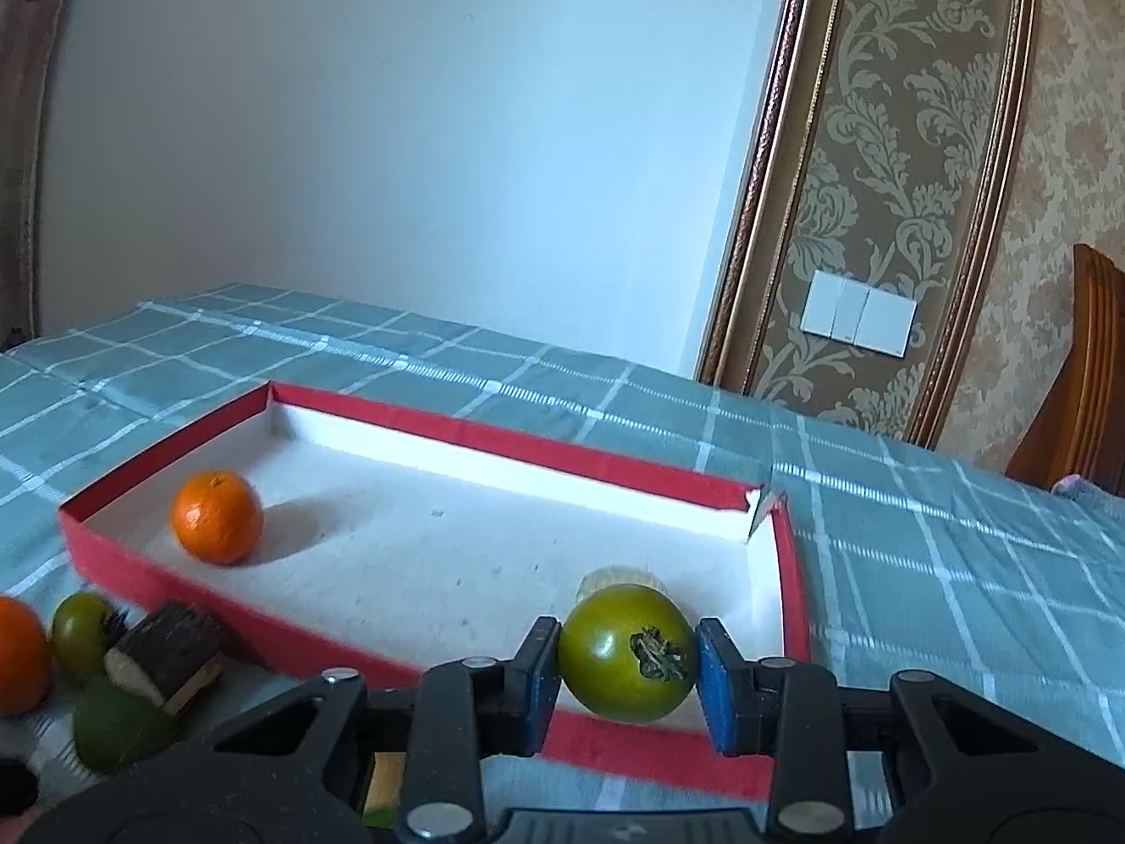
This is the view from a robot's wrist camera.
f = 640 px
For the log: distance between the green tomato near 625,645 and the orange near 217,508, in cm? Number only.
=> 20.2
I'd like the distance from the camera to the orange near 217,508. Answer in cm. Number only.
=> 22.6
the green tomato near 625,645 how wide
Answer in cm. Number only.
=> 2.8
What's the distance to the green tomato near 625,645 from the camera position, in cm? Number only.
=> 12.2
